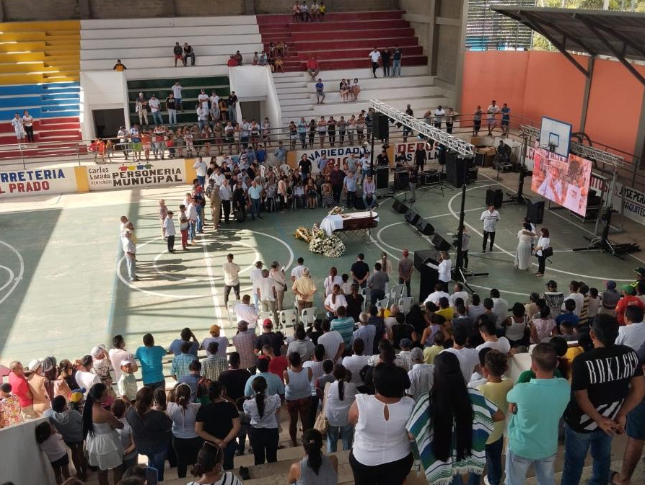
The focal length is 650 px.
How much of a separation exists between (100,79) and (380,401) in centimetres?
2967

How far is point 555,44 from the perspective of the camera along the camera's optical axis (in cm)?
2442

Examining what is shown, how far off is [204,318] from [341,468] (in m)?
8.76

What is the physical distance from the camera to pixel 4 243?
19420 mm

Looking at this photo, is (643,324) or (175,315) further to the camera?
(175,315)

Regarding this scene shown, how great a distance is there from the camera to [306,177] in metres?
23.1

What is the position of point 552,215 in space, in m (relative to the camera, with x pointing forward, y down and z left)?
(21.62, -0.88, -7.60)

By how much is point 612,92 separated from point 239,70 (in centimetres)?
1730

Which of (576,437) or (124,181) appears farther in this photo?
(124,181)

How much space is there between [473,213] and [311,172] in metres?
6.48

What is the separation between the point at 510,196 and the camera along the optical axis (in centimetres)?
2350

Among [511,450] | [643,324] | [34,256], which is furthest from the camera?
[34,256]

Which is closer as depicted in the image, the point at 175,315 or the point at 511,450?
the point at 511,450

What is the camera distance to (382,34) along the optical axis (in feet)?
122

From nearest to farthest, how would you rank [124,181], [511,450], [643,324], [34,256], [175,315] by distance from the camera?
[511,450] → [643,324] → [175,315] → [34,256] → [124,181]

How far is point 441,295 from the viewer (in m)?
11.7

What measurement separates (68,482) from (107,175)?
21.8m

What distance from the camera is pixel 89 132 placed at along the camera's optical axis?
29.8 m

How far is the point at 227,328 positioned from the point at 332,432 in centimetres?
718

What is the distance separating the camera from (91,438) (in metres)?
7.07

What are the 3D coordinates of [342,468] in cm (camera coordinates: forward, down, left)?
(665, 233, -20)

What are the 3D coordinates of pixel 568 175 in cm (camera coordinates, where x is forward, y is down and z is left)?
(1992, -204, -750)

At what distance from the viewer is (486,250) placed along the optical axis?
18.9 m
